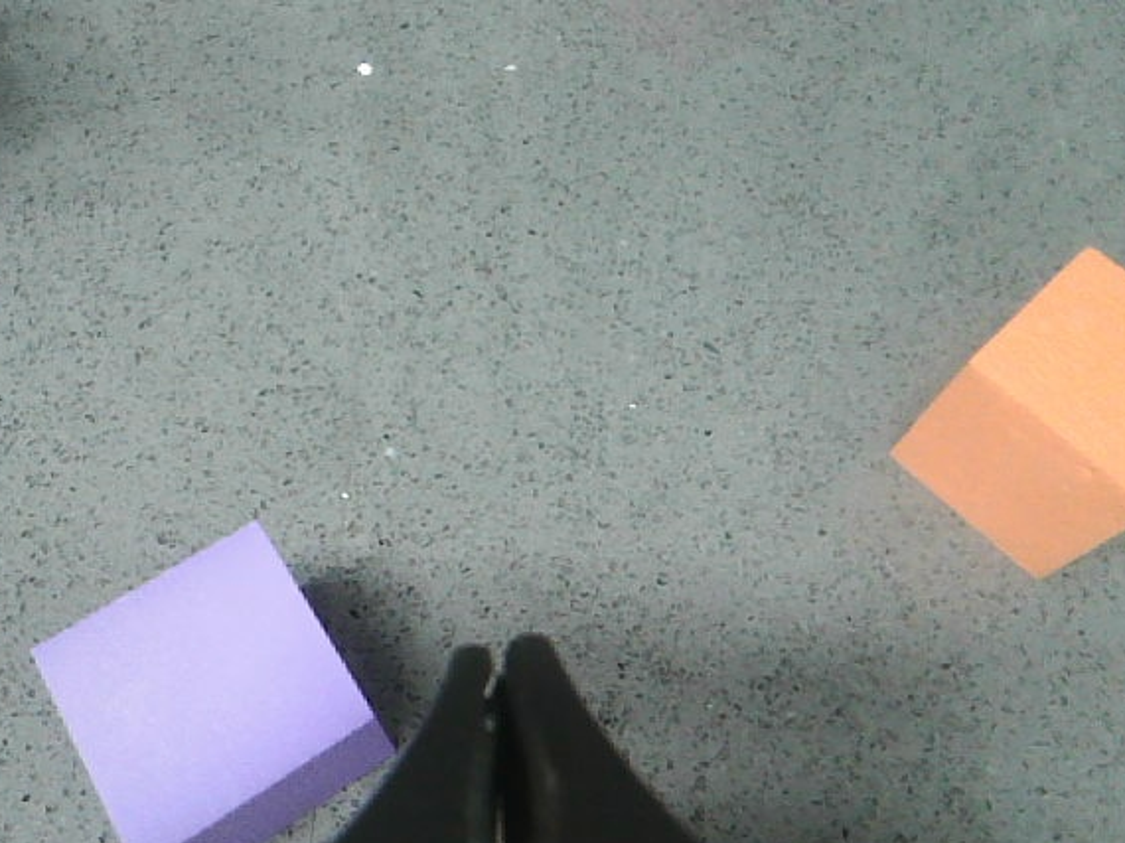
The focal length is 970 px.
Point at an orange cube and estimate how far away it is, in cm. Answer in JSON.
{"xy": [1035, 447], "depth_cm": 27.2}
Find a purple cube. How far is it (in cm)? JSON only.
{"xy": [208, 695], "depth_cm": 23.1}
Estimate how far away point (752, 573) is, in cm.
30.8
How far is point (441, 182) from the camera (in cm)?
36.9
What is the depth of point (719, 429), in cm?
32.9
